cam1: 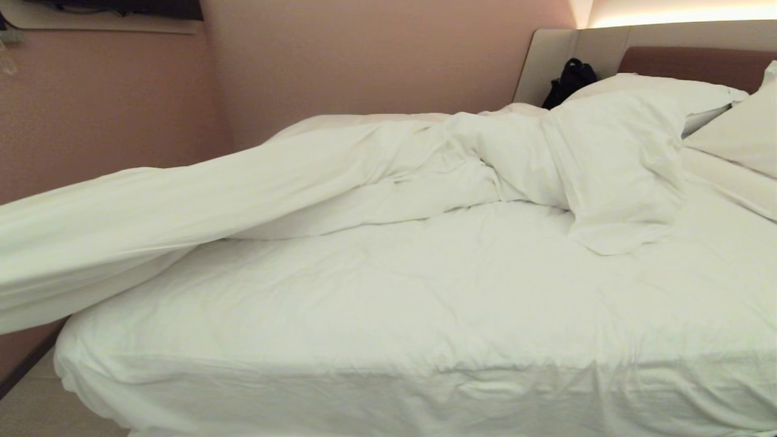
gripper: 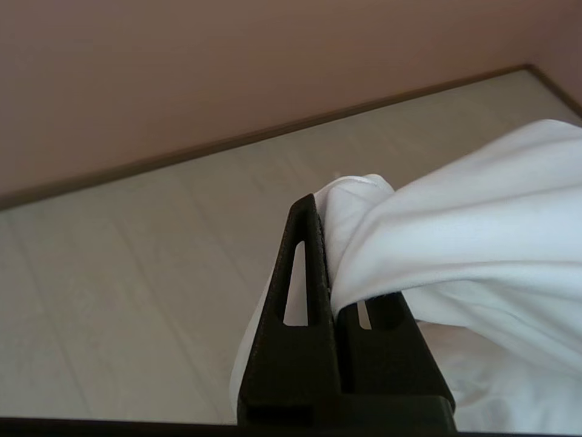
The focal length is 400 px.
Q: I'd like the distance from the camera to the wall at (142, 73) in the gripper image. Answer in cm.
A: 76.6 centimetres
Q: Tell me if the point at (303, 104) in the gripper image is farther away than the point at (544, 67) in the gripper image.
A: no
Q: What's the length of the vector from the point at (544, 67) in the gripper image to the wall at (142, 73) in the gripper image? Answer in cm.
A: 218.4 centimetres
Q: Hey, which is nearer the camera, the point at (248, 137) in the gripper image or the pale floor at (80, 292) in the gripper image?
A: the pale floor at (80, 292) in the gripper image
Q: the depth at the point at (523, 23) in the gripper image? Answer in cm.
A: 154.5 centimetres
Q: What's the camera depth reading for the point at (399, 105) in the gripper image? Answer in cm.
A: 152.5 centimetres
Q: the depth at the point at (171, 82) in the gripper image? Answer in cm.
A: 82.5 centimetres
